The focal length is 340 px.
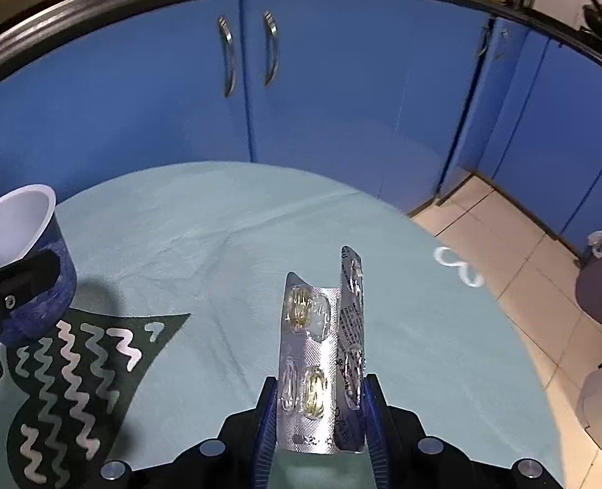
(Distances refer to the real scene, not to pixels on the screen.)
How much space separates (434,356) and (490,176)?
1.36 metres

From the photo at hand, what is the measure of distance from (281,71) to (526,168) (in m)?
1.13

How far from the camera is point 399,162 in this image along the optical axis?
831 mm

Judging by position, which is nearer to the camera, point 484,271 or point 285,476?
point 285,476

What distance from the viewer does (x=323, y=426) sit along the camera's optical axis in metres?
0.10

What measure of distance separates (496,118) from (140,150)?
1.25 metres

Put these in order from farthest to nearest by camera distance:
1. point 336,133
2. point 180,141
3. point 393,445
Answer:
point 336,133
point 180,141
point 393,445

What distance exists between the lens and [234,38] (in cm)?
35.7

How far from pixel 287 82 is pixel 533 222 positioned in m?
1.22

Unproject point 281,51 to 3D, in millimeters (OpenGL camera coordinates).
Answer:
(-31, 273, -413)

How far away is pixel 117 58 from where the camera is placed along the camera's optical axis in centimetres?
28.0

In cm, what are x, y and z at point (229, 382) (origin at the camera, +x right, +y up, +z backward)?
(-4.0, -7.4, -16.8)

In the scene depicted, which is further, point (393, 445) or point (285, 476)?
point (285, 476)

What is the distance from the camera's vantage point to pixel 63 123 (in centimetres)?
27.9

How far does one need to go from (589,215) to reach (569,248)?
0.664 ft

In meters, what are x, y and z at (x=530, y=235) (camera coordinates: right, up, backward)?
(0.909, 0.072, -1.110)

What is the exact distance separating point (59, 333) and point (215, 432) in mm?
140

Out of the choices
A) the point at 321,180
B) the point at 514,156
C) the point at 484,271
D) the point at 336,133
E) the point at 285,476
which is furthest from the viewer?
the point at 514,156

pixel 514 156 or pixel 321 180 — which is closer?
pixel 321 180

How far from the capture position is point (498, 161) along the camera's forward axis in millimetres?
1191

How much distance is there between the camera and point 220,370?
6.81 inches

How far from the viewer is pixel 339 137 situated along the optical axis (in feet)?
2.02

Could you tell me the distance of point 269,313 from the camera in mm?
197
